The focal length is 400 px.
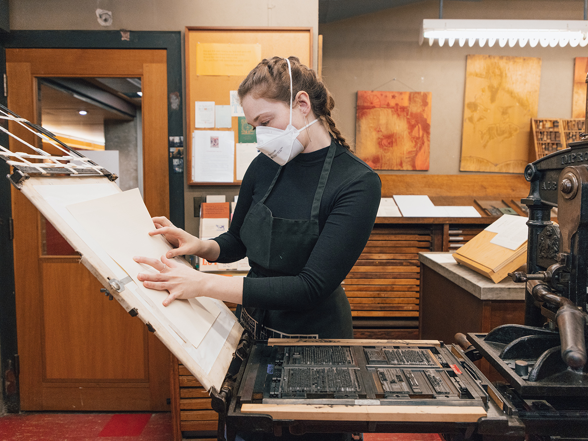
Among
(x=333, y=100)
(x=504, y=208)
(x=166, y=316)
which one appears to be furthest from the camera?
(x=504, y=208)

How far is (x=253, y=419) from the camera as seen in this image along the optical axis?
784 mm

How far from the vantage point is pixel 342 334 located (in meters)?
1.36

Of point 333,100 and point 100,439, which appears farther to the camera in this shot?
point 100,439

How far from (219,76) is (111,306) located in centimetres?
164

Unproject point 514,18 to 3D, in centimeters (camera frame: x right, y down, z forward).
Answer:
(231, -212, 412)

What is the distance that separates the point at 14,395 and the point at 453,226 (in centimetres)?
345

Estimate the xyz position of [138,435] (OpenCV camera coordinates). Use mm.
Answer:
(-941, 1303, 2423)

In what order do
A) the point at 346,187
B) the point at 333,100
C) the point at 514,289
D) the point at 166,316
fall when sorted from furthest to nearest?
the point at 514,289 > the point at 333,100 > the point at 346,187 > the point at 166,316

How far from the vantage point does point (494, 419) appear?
0.76 meters

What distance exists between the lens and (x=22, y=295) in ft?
8.59

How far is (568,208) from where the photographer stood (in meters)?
0.93

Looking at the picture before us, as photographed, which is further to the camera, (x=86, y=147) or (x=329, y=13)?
(x=329, y=13)

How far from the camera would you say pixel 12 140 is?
253 cm

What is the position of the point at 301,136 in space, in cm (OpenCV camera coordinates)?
(3, -28, 130)

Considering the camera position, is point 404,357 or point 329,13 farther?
point 329,13

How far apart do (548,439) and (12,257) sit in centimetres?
296

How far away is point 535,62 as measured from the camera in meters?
4.02

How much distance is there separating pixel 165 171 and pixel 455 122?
3.04 m

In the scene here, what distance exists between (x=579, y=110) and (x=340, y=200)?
165 inches

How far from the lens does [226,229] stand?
2.51 metres

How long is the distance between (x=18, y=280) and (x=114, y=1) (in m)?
1.88

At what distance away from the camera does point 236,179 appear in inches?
101
